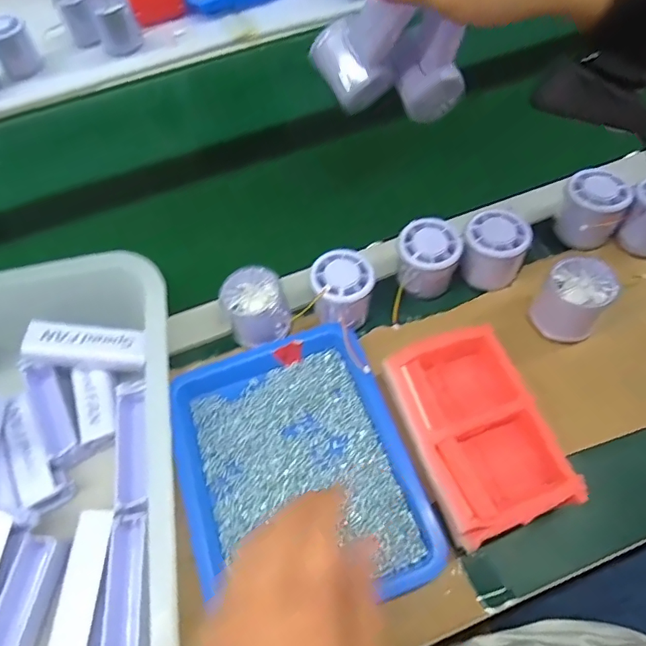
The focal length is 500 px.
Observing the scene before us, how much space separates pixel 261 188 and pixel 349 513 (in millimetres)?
391

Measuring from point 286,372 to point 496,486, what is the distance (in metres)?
0.20

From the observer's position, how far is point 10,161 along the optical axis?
76.3 cm

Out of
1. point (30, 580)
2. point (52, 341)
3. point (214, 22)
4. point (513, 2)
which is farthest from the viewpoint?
point (214, 22)

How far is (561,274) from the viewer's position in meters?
0.42

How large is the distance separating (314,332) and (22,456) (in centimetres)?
26.2

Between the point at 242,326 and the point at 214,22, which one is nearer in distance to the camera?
the point at 242,326

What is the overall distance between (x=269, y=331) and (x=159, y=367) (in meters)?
0.11

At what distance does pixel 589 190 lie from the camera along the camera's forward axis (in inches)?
17.92

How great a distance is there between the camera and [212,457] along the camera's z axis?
1.376ft

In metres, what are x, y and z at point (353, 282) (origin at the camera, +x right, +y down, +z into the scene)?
(0.026, -0.035, 0.433)

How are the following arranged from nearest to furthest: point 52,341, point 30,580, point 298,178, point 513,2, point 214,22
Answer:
1. point 513,2
2. point 30,580
3. point 52,341
4. point 298,178
5. point 214,22

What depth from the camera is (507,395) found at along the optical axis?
38.9 centimetres

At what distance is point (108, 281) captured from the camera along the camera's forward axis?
0.42 m

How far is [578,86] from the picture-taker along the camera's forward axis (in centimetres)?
28.7

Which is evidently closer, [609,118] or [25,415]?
[609,118]

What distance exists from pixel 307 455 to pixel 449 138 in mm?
305

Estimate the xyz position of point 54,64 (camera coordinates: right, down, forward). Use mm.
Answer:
(-376, -362, 698)

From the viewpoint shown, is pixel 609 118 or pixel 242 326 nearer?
pixel 609 118

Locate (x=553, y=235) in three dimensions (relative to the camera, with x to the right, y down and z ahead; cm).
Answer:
(23.6, -9.0, 50.9)

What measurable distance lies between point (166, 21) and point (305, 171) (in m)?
0.35

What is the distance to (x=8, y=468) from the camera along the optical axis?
1.322ft

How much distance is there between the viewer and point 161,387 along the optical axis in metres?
0.37
